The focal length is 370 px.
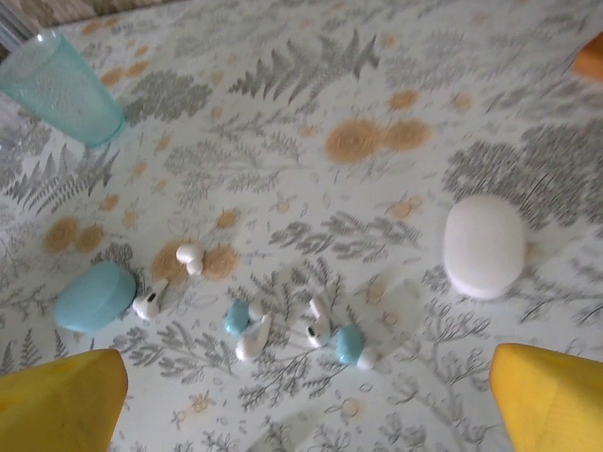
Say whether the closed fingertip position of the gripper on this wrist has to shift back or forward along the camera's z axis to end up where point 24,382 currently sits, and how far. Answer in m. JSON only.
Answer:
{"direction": "back", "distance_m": 0.020}

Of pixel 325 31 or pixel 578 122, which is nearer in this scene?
pixel 578 122

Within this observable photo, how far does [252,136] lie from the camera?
1.112 feet

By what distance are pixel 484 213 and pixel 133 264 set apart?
268mm

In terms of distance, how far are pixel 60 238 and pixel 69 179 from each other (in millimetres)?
80

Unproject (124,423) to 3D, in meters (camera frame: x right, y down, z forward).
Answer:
(-0.119, 0.131, 0.241)

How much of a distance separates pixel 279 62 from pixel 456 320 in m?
0.30

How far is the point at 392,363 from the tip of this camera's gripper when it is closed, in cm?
13.3

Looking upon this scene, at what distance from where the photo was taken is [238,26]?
1.454 ft

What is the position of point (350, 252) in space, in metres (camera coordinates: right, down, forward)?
(0.031, 0.018, 0.251)

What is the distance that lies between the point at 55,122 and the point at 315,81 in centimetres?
26.4

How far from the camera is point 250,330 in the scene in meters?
0.24

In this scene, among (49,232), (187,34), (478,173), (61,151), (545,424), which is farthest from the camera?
(187,34)

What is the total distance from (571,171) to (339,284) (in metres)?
0.16

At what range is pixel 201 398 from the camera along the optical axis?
233mm

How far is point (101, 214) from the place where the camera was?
0.35m

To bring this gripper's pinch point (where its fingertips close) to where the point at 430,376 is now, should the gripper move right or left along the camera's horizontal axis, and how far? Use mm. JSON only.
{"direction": "right", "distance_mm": 68}

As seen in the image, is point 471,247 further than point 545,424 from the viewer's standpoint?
Yes

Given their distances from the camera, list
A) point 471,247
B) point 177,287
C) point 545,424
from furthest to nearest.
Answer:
1. point 177,287
2. point 471,247
3. point 545,424

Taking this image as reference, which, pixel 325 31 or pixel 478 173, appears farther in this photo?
pixel 325 31

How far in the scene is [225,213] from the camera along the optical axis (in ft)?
0.99

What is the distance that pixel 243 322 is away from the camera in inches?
9.41

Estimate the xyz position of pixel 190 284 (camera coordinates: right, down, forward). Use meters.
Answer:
(-0.086, 0.045, 0.279)

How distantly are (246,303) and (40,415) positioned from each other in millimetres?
182

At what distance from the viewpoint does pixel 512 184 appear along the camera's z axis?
0.785ft

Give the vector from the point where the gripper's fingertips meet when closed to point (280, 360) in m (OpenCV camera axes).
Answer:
(-0.016, 0.048, 0.136)

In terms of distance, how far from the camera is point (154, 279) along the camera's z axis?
293 mm
